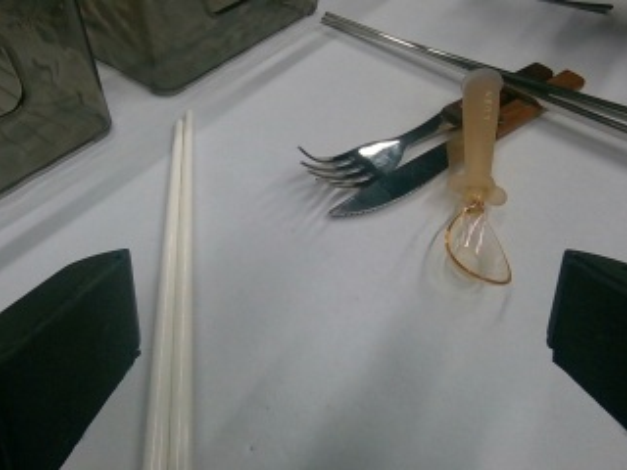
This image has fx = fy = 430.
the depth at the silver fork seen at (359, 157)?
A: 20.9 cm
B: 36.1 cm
A

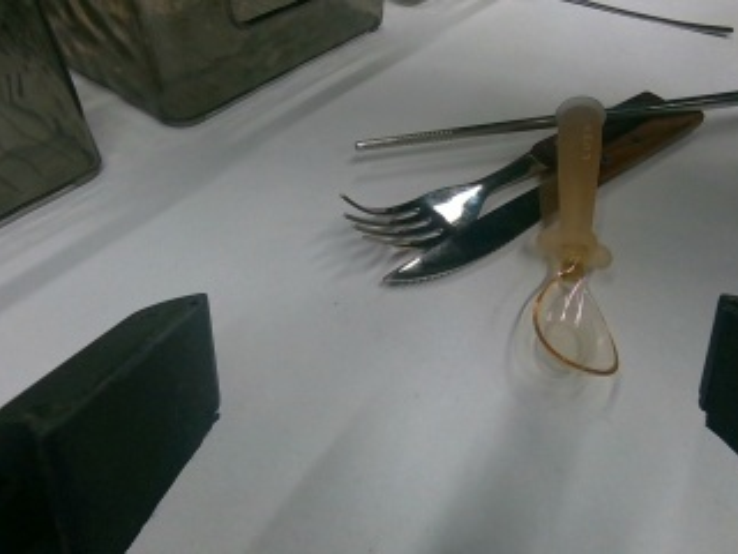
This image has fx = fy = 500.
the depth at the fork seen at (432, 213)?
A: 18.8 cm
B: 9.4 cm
A

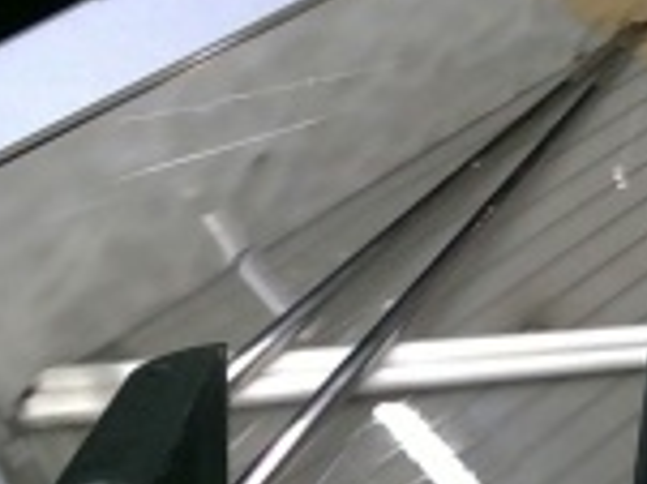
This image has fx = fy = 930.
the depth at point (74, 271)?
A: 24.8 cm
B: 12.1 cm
A

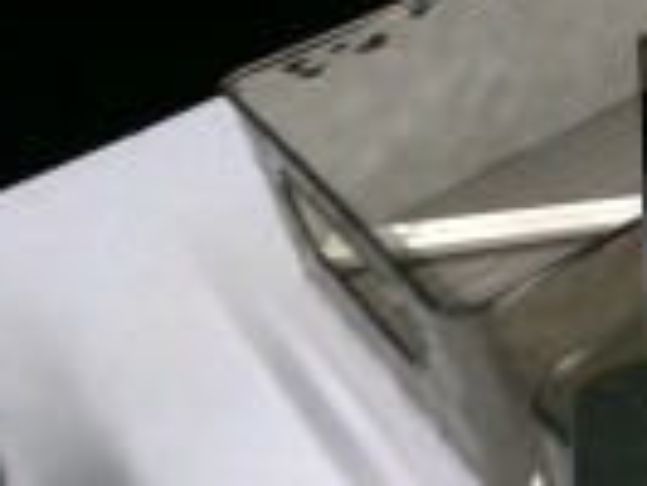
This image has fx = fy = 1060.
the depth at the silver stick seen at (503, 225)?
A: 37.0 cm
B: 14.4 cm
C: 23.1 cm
A

